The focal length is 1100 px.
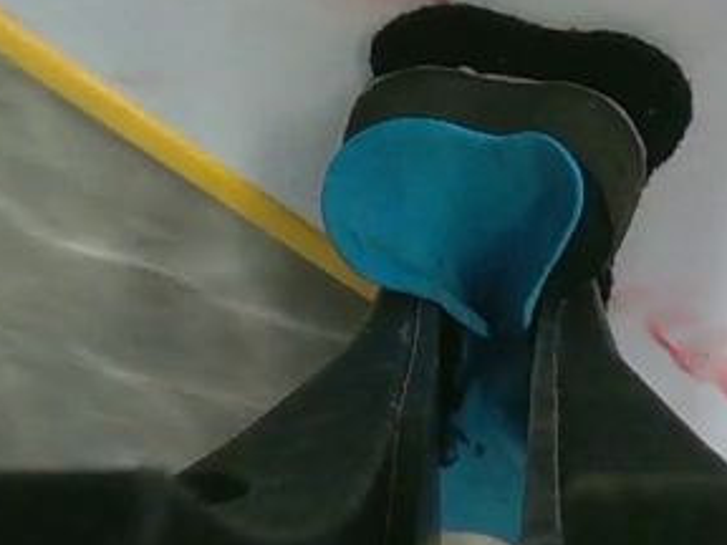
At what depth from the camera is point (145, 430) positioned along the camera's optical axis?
178mm

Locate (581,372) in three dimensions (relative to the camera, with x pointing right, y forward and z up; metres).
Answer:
(0.021, 0.103, -0.009)

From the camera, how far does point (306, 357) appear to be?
180mm

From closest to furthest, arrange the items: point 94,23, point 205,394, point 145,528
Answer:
point 145,528 → point 94,23 → point 205,394

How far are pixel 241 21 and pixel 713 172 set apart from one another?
0.280ft

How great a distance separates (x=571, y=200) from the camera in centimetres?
11.6

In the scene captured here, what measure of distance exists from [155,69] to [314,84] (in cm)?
2.3

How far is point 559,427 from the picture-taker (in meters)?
0.090

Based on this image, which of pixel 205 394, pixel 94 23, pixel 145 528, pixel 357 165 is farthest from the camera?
pixel 205 394

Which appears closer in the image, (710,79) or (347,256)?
(347,256)

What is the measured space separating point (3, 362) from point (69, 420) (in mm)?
13

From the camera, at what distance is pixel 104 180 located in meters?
0.163

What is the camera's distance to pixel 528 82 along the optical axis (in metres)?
0.129

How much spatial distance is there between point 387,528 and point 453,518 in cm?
5.0

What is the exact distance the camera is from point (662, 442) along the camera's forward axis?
0.087 metres

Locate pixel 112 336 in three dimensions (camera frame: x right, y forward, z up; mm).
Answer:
(-36, 171, -9)

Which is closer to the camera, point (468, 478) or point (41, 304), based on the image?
point (468, 478)

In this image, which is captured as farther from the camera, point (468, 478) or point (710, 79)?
point (710, 79)

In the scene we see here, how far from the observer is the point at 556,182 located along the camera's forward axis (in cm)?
11.6

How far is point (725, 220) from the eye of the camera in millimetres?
190

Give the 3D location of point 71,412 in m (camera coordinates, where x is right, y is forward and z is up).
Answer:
(-0.042, 0.174, -0.020)

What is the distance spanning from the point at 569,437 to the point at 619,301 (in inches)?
4.20
